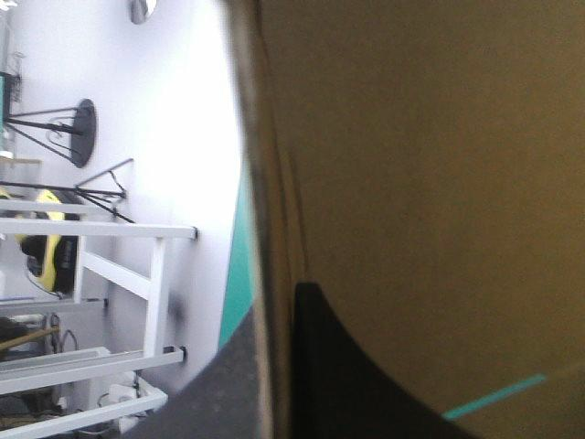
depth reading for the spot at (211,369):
7.7 centimetres
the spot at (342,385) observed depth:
7.2 centimetres
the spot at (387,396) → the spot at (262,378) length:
2.0 centimetres
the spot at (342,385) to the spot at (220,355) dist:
2.3 centimetres
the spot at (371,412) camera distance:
6.4 centimetres
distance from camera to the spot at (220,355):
8.2 centimetres
